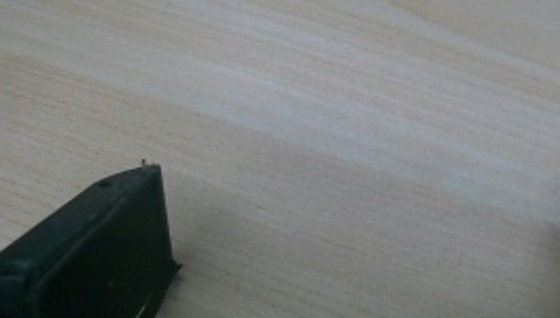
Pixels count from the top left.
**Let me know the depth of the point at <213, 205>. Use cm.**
10.7 centimeters.

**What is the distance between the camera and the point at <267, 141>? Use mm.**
113 millimeters.

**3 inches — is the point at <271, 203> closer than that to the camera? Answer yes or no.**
No.

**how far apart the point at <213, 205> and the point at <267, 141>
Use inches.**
0.8 inches.

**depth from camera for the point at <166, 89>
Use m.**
0.123 meters.

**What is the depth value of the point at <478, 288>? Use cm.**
9.1 centimeters.

